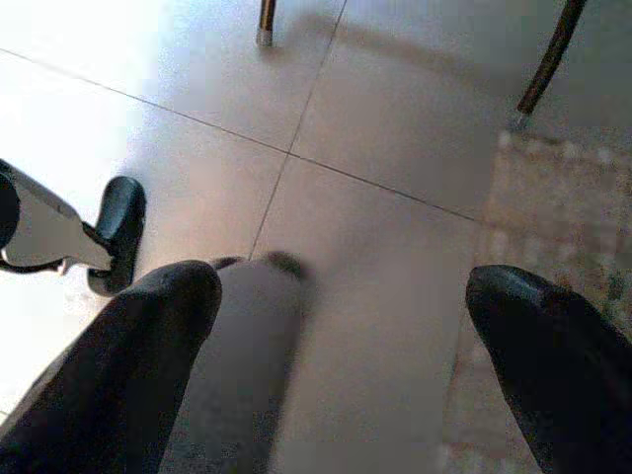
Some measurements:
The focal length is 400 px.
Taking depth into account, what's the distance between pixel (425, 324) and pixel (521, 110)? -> 13.5 inches
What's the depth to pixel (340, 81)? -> 23.9 inches
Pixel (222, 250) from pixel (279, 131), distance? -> 8.0 inches
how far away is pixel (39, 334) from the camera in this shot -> 24.6 inches
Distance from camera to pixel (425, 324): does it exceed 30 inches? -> No
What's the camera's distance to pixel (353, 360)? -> 23.8 inches
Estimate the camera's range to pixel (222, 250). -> 24.2 inches
